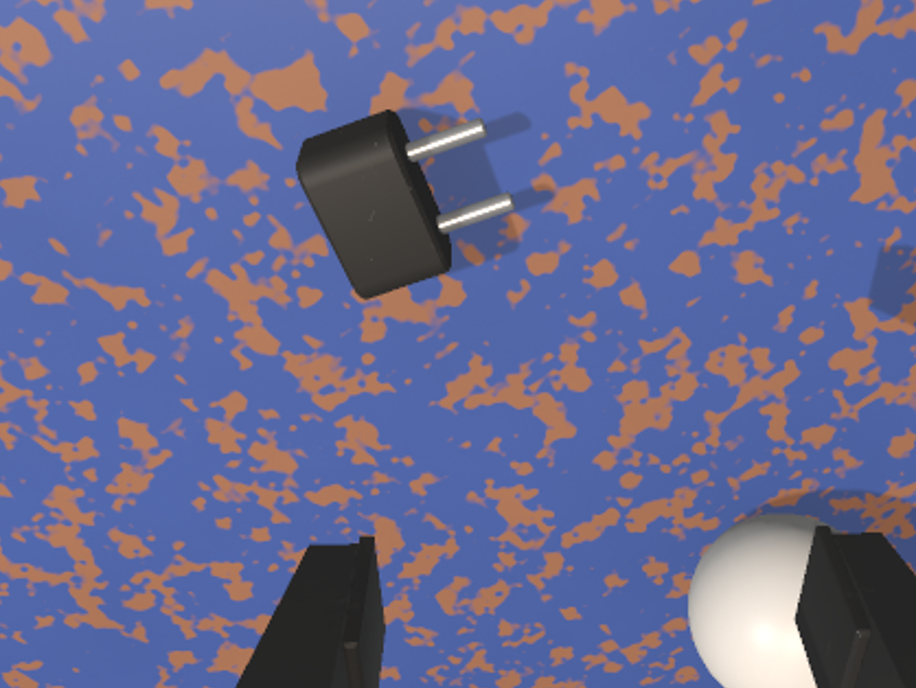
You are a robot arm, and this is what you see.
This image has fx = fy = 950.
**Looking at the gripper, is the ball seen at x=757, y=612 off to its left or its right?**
right

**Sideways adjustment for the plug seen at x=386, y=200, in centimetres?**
4 centimetres left

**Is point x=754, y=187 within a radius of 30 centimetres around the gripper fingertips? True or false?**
true

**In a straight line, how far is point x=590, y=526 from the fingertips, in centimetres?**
approximately 18 centimetres

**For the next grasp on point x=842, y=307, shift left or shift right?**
right

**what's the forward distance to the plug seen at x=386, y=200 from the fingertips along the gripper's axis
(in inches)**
approximately 4 inches

